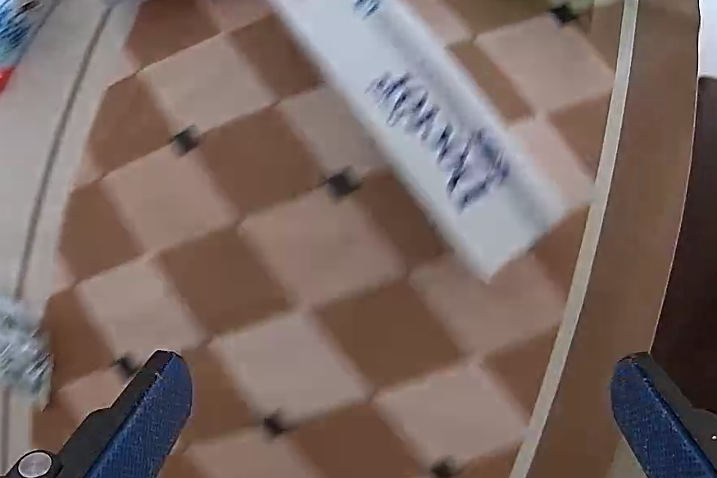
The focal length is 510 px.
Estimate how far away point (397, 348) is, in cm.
24.0
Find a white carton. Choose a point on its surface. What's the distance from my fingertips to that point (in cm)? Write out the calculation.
Where the fingertips would meet: at (404, 351), depth ≈ 12.9 cm
White carton: at (424, 111), depth ≈ 21.5 cm
Ahead = object depth - fingertip depth = 21.5 - 12.9 = 8.6 cm
Right of the fingertips ≈ 1.0 cm
Down from the fingertips ≈ -8.0 cm
Straight-line distance = √(ahead² + right² + down²) = √(8.6² + 1.0² + (-8.0)²) = 11.8 cm
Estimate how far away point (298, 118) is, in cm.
25.1
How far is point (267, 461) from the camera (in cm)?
23.4
